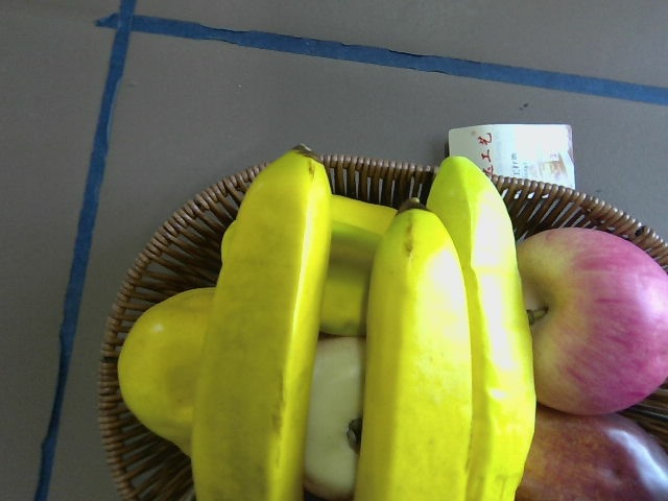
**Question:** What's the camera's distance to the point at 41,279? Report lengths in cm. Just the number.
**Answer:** 28.8

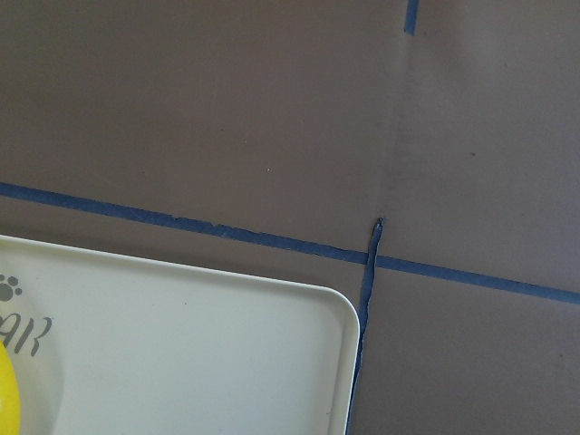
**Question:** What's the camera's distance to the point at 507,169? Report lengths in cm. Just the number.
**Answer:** 38.5

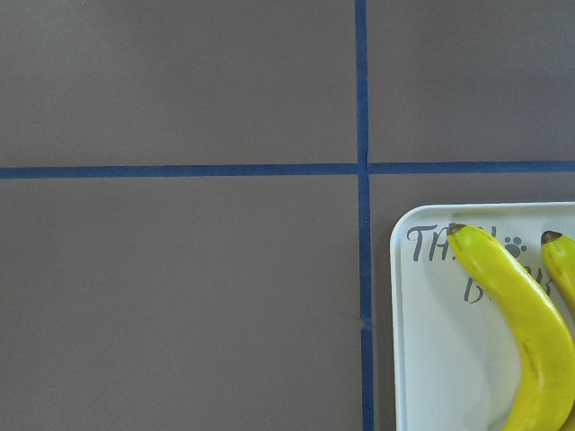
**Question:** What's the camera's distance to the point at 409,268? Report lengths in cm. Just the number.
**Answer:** 36.5

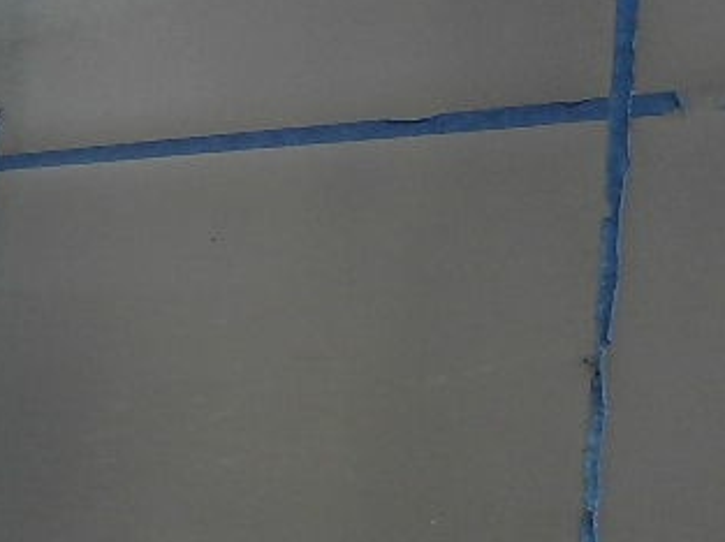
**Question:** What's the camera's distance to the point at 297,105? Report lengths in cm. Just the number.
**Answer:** 55.9

